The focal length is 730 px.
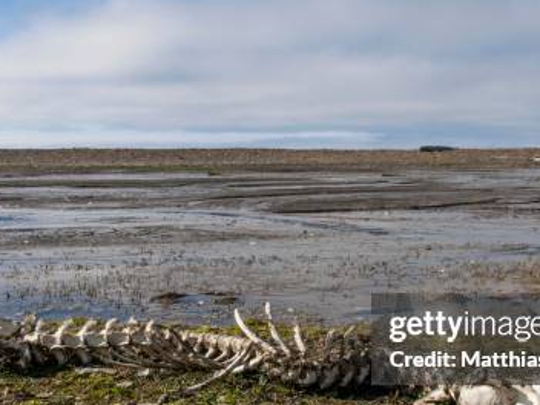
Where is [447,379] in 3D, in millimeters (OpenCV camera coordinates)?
(1344, 1343, 5427)

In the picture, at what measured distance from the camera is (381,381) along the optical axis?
5.59 meters

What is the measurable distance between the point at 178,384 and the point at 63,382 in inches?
40.7

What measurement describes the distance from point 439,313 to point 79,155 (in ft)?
240

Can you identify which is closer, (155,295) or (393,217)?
(155,295)

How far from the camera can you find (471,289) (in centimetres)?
1153

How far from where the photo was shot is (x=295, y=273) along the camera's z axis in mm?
13190

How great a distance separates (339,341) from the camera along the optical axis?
18.6ft

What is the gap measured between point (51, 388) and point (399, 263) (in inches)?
372

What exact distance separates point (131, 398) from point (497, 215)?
66.8 ft

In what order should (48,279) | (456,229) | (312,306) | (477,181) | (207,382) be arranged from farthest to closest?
(477,181) → (456,229) → (48,279) → (312,306) → (207,382)

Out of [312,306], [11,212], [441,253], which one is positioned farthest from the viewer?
[11,212]

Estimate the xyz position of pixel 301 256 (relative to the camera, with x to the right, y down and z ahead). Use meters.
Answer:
(0.66, 1.15, 15.24)

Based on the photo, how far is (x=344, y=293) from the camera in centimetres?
1125

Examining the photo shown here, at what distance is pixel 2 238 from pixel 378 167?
4624 cm

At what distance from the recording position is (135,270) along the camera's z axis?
1355 cm

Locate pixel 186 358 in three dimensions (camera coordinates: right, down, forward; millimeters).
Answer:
(-698, 1301, 6036)

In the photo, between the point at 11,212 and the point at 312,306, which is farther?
the point at 11,212

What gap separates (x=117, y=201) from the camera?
97.9ft

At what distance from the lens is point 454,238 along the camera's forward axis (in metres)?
18.3

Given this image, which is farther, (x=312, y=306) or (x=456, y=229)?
(x=456, y=229)

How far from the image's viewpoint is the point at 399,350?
581cm

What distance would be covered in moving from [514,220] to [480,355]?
59.4ft
